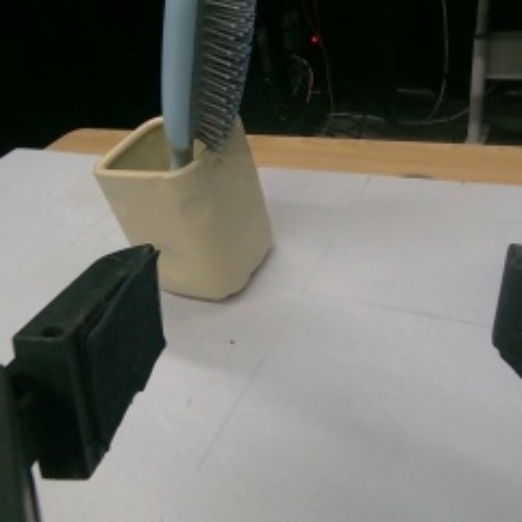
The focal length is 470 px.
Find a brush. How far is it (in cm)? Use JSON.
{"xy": [205, 25], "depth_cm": 23.9}
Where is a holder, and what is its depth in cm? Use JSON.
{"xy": [190, 209], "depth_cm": 28.2}
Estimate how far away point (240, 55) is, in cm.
24.7
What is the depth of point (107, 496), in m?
0.245
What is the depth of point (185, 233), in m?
0.291
